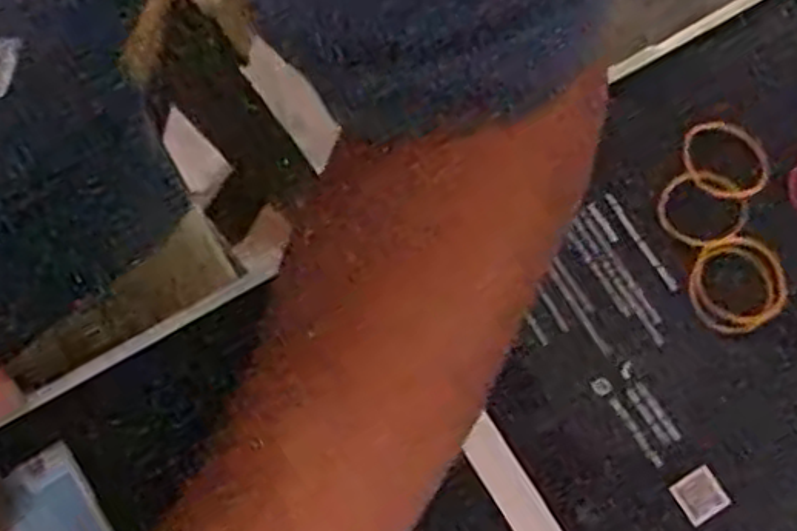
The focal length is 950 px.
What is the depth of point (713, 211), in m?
0.367
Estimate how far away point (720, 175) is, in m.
0.373
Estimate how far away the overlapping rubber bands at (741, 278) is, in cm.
35.8
